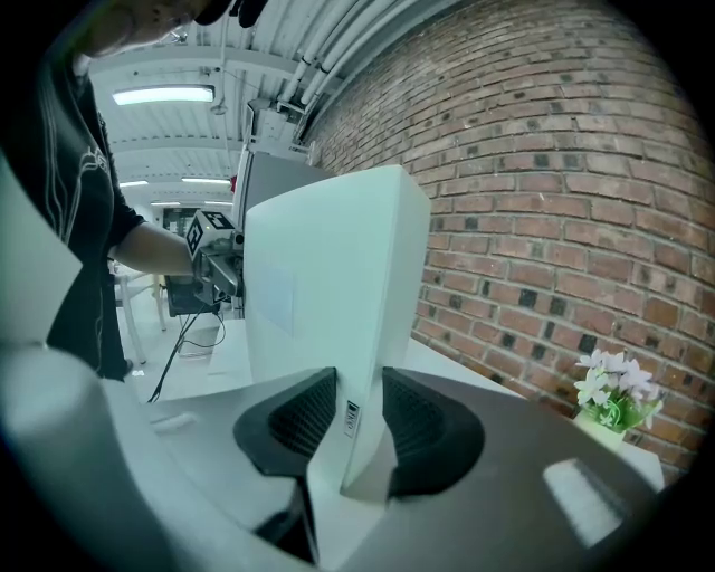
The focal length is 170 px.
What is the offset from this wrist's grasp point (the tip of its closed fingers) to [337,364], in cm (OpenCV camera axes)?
(-0.6, 0.3, 0.5)

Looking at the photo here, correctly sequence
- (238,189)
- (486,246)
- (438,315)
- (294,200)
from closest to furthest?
(294,200) < (486,246) < (438,315) < (238,189)

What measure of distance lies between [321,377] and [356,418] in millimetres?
45

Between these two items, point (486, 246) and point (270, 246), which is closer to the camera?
point (270, 246)

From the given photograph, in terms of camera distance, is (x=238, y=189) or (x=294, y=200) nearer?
(x=294, y=200)

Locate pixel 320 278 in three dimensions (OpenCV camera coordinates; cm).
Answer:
(-2.5, -0.4, 11.7)

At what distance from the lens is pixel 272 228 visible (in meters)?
0.140

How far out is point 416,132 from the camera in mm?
531

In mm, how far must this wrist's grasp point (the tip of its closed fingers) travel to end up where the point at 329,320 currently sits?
32

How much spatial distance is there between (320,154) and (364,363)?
1.831m

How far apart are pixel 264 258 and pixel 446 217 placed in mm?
539

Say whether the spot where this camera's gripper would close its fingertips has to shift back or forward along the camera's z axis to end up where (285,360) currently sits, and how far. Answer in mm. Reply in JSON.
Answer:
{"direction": "forward", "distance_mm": 35}

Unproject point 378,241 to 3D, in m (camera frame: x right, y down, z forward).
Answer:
(0.013, -0.025, 0.097)

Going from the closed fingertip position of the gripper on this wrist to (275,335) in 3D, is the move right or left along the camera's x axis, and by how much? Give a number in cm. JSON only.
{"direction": "left", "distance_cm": 6.9}

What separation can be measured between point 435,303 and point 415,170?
50.8cm

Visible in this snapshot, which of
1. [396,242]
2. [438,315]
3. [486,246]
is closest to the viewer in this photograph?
[396,242]

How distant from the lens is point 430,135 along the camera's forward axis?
1.585 feet

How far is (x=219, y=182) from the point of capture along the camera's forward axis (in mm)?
3086

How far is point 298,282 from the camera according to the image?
0.415 feet

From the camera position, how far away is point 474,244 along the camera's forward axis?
1.372ft

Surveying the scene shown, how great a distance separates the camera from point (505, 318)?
0.351 meters

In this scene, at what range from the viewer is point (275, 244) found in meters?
0.139

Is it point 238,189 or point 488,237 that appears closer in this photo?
point 488,237

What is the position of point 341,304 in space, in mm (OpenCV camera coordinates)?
(-10, 13, 110)

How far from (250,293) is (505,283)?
0.535 m

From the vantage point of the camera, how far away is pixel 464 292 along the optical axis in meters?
0.450

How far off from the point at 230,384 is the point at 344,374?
0.328 metres
